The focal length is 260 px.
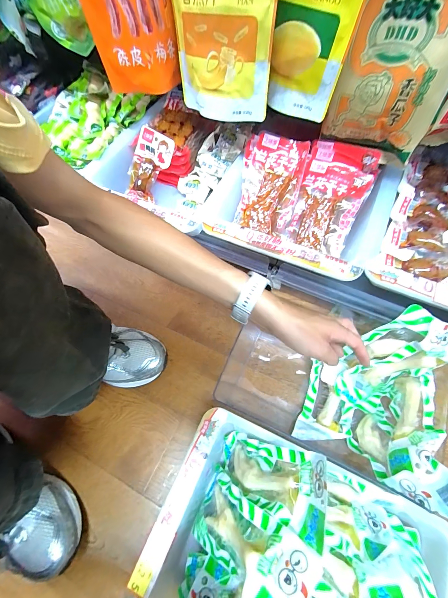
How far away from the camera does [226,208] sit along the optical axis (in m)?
0.503

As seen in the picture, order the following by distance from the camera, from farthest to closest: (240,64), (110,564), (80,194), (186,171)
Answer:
(186,171) > (110,564) > (240,64) > (80,194)

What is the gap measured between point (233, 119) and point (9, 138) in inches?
12.29

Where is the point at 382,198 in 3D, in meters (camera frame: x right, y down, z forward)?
(0.256, -0.162, 0.424)

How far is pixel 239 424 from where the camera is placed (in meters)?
0.386

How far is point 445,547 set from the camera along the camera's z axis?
0.315 metres

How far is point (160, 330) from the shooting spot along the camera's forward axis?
530 millimetres

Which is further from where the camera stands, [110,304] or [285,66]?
[110,304]

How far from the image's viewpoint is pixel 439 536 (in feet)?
1.056

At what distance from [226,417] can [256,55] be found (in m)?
0.479

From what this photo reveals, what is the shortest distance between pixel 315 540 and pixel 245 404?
8.38 inches

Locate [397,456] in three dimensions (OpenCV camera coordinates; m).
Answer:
(0.222, 0.202, 0.336)

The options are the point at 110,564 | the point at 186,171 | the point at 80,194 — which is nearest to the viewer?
the point at 80,194

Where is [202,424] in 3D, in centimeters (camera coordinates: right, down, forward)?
(-3.2, 18.6, 38.8)

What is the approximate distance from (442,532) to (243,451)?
25.2cm

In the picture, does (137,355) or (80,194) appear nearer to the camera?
(80,194)

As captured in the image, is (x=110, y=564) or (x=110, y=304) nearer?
(x=110, y=564)

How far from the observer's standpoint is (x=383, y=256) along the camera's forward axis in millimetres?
404

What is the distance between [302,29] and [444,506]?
56.6cm

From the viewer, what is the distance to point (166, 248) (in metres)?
0.304

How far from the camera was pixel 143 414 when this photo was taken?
18.13 inches

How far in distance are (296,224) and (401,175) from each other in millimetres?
194

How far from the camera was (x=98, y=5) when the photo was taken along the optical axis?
12.36 inches
